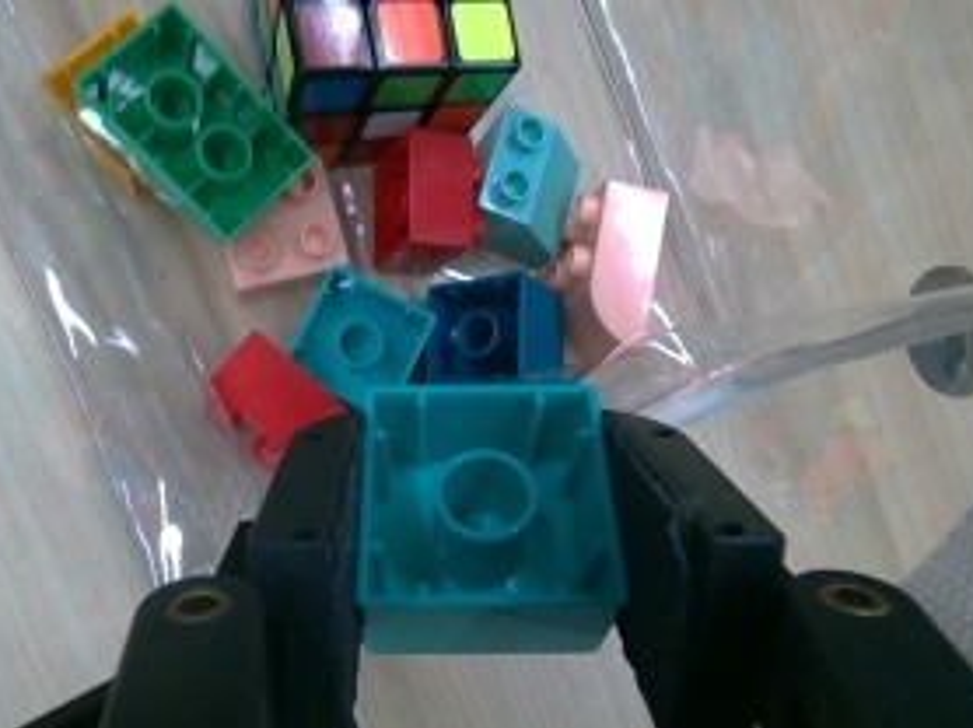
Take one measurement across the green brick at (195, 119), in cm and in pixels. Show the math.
True size ≈ 3.4 cm
Endpoints: (140, 173), (244, 74)
Apparent size = sqrt((244 - 140)^2 + (173 - 74)^2) = 144 px
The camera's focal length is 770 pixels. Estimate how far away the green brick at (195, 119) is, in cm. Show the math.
Depth = focal length * true size / apparent size = 770 * 3.4 / 144 = 18.2 cm
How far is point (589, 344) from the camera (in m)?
0.22
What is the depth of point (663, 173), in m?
0.26
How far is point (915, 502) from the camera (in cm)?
27.8
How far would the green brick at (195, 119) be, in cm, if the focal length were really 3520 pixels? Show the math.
Depth = focal length * true size / apparent size = 3520 * 3.4 / 144 = 83.1 cm
